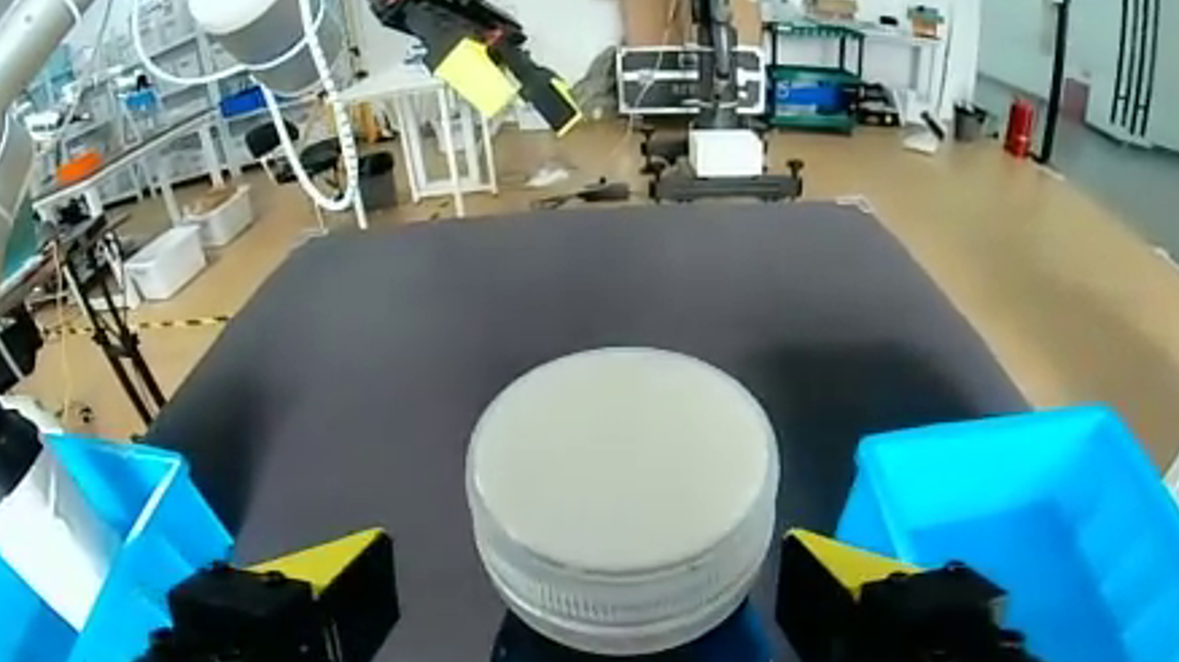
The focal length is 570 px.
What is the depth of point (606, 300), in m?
0.47
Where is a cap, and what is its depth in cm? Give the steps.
Location: (623, 472)
Endpoints: (469, 501), (773, 501)
Size in pixels = 773 - 469 = 304 px
Real size ≈ 3.7 cm
Distance from the camera = focal length · real size / size in pixels = 570 · 3.7 / 304 = 6.9 cm
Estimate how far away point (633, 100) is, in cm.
349.3
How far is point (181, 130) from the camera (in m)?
2.40
